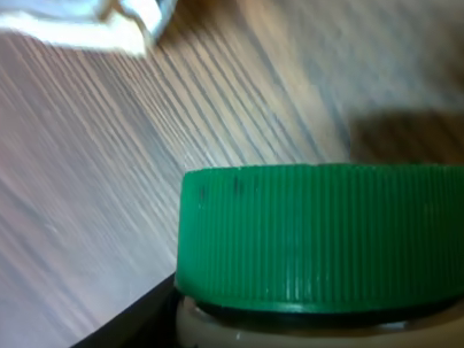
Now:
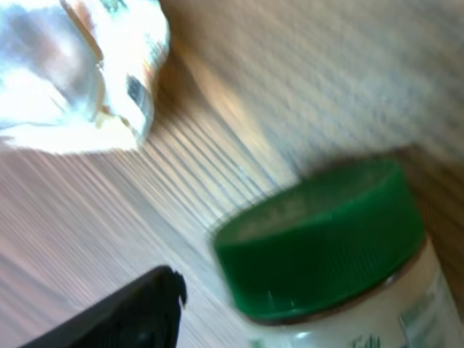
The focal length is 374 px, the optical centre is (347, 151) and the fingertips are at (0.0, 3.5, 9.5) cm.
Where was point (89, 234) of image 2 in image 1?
[76, 151]
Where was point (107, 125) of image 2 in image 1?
[118, 26]
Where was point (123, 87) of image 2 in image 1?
out of view
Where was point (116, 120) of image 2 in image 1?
[130, 21]
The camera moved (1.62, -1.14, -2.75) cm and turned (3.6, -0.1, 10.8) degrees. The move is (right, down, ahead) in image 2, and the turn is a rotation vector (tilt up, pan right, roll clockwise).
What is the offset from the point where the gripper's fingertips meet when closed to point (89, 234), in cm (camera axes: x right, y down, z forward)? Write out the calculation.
Same point in image 1: (76, 151)
Lens distortion: small, but there's too little parallax to triangulate reliably
Depth by eye ≈ 19.8 cm
Right of the camera ≈ -13.8 cm
Down from the camera ≈ 4.5 cm
Offset = (right, down, depth) − fingertips = (-13.8, 4.5, 19.8) − (0.0, 3.5, 9.5) = (-13.8, 1.0, 10.3) cm
Would the fingertips close on that exact spot? no
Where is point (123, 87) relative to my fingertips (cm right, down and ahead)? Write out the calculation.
Same point in image 1: out of view, so can't triangulate
Depth by eye ≈ 15.6 cm
Right of the camera = (x − centre x) × depth ÷ focal length = (123 − 347) × 15.6 ÷ 374 = -9.3 cm
Down from the camera = (y − centre y) × depth ÷ focal length = (87 − 151) × 15.6 ÷ 374 = -2.7 cm
Offset = (right, down, depth) − fingertips = (-9.3, -2.7, 15.6) − (0.0, 3.5, 9.5) = (-9.3, -6.2, 6.1) cm
Would the fingertips close on that exact spot? no
